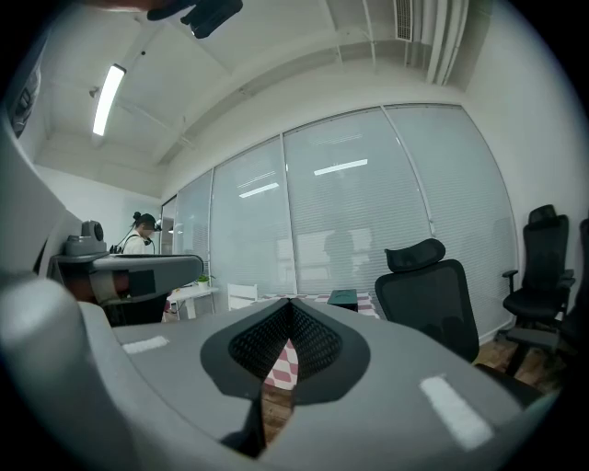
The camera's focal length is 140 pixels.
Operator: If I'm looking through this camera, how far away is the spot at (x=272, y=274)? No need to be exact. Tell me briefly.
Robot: The spot at (x=272, y=274) sits 114cm from the camera.
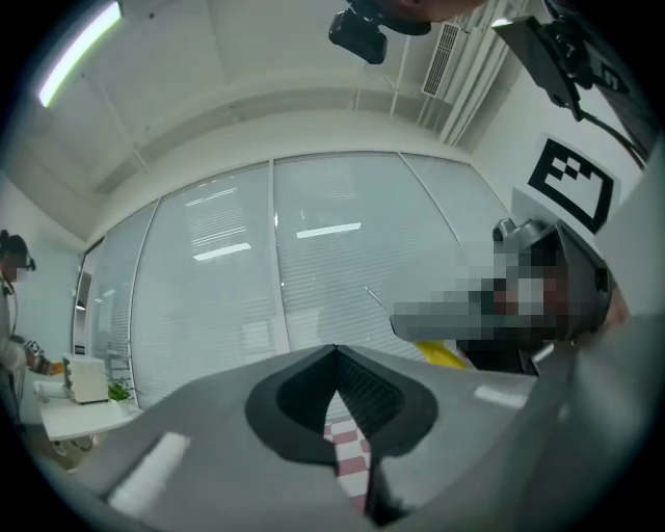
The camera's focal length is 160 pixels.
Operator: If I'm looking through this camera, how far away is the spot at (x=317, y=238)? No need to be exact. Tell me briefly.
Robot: The spot at (x=317, y=238) sits 76cm from the camera.
